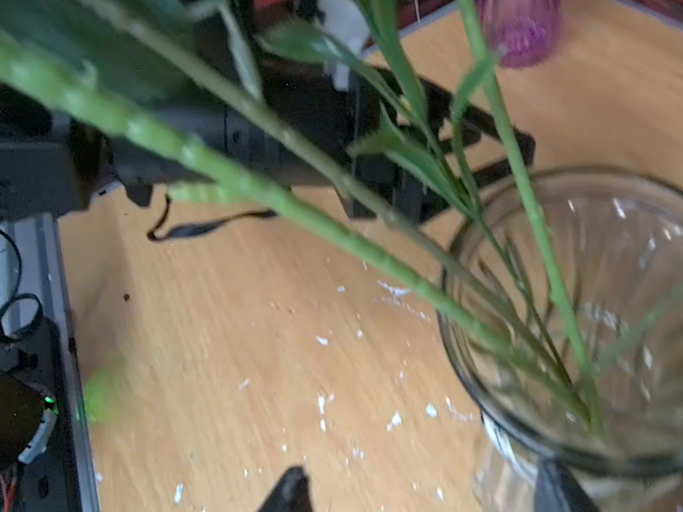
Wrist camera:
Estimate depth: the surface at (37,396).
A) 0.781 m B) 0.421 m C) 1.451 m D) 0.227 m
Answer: B
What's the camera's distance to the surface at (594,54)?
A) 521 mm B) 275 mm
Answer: A
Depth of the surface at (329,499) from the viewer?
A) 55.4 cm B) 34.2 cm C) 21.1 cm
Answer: B
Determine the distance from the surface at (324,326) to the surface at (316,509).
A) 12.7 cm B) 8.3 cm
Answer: A
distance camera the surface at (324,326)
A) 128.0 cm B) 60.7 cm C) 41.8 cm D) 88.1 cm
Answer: C
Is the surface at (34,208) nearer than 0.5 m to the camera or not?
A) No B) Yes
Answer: B
